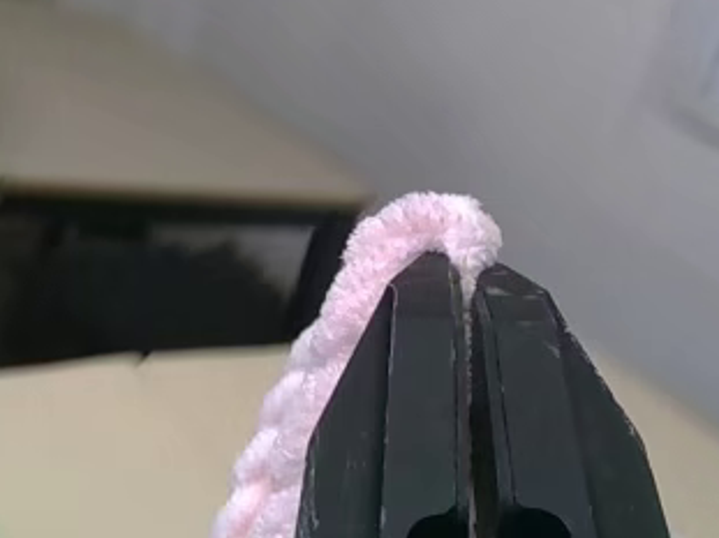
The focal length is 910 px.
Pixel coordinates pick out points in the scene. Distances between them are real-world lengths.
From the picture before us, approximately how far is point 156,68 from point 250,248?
0.791 m

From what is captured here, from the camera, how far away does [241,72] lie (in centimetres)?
218.7

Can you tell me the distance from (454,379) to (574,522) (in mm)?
23

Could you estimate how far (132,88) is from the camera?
5.404 feet

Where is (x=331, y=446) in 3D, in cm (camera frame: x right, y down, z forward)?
(-0.3, 1.8, 9.4)

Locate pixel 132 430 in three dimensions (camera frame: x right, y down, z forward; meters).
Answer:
(-0.174, 0.124, 0.711)

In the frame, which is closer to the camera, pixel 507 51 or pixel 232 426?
pixel 232 426

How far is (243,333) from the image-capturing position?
216.8 cm

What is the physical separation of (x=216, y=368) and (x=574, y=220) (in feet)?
2.832

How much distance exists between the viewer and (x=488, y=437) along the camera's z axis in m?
0.092

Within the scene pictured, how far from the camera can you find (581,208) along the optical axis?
4.974ft

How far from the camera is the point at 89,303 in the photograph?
82.39 inches

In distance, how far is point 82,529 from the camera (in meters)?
0.597

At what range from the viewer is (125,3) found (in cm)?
235.7

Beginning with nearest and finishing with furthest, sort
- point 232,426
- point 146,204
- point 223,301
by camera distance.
point 232,426 → point 146,204 → point 223,301

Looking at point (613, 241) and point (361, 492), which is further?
point (613, 241)

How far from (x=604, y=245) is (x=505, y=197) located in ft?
0.728

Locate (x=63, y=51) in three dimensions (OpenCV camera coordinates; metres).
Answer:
(-0.572, -0.420, 1.740)

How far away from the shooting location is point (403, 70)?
180.2cm

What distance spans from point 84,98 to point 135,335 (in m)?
0.681

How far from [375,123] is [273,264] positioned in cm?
71.5

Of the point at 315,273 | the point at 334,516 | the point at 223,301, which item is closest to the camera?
the point at 334,516

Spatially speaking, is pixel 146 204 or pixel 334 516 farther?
pixel 146 204
